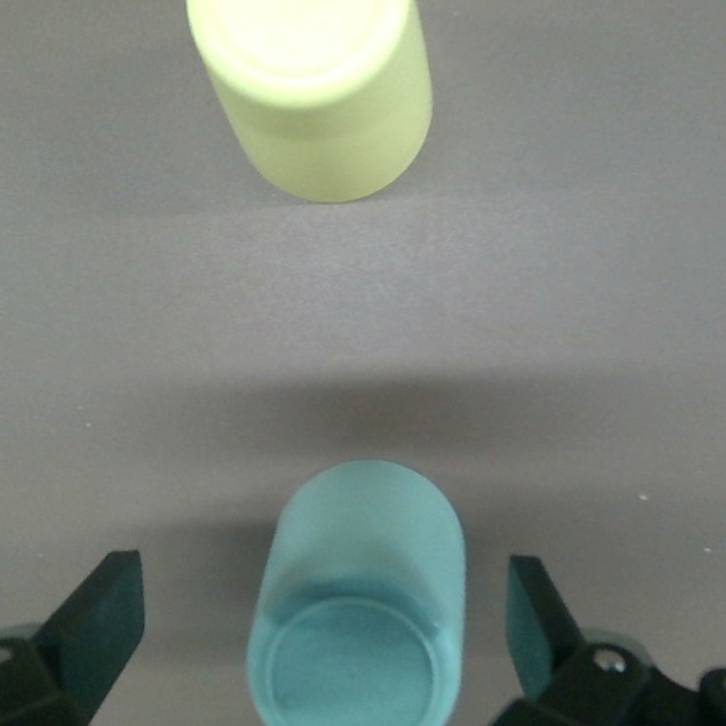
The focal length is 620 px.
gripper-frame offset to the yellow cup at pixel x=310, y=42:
0.5 cm to the left; 13.5 cm up; 0.4 cm forward
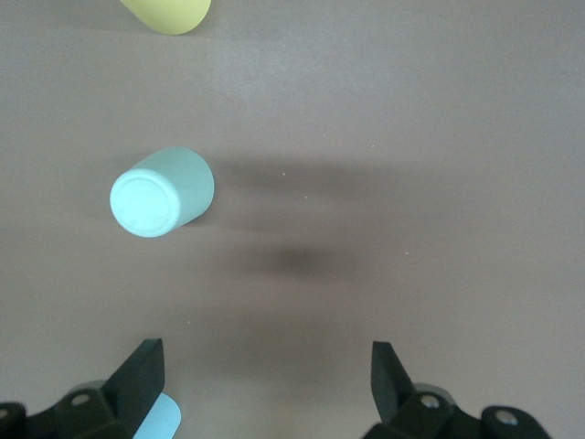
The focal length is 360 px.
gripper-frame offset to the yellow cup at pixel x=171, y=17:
8.7 cm to the left; 20.7 cm up; 14.2 cm forward
